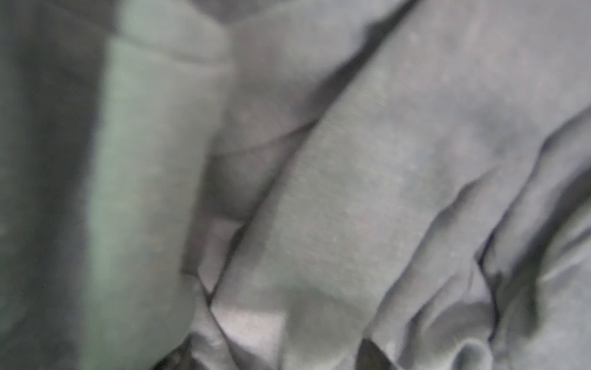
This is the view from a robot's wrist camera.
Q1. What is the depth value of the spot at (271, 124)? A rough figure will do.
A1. 3 inches

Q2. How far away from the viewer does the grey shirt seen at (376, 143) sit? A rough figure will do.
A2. 3 inches

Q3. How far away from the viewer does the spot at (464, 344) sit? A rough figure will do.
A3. 4 inches

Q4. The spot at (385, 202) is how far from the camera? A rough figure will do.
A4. 3 inches

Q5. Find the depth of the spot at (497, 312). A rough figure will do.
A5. 5 inches

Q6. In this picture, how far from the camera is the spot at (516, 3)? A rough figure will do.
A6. 3 inches

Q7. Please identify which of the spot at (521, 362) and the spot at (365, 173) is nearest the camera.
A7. The spot at (365, 173)

